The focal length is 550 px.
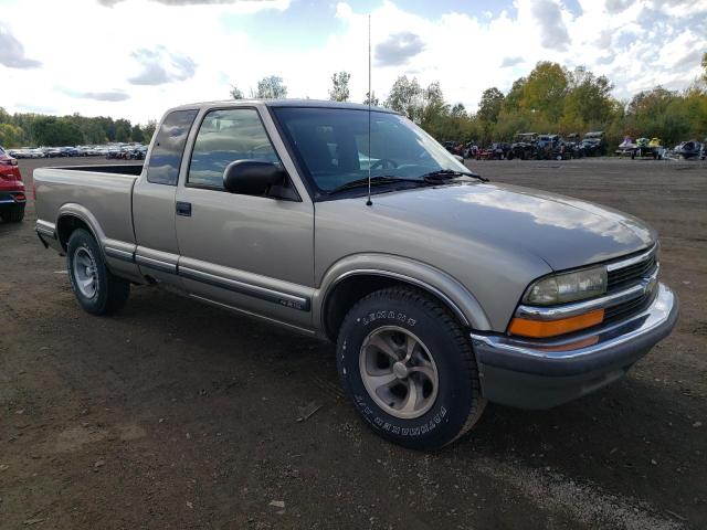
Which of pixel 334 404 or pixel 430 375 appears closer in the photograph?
pixel 430 375

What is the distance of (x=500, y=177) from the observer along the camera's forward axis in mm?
21812

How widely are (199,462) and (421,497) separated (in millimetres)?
1151

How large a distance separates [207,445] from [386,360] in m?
1.08

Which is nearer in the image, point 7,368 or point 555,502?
point 555,502

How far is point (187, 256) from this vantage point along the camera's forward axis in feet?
12.8

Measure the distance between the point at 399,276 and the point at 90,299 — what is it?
11.7 ft

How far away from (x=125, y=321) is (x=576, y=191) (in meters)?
13.4

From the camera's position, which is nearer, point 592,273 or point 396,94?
point 592,273

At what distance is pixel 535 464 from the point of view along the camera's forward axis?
2801mm

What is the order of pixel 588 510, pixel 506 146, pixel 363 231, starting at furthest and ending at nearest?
pixel 506 146 → pixel 363 231 → pixel 588 510

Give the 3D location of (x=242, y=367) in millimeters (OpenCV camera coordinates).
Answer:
(-807, 742, 3984)

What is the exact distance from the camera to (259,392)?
3.60m

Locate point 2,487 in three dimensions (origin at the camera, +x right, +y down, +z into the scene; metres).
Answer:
(-1.69, 1.08, 2.65)

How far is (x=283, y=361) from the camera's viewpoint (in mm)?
4078

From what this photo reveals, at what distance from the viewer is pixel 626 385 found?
359 centimetres

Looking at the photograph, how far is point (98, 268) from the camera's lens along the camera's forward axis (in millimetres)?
4855

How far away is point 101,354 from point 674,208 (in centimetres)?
1128

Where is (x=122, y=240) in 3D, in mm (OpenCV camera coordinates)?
(-1906, -205, 4516)

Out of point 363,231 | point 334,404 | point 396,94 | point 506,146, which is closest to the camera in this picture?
point 363,231

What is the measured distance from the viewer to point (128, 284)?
202 inches

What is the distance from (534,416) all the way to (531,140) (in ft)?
150

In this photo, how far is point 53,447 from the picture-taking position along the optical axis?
9.80ft
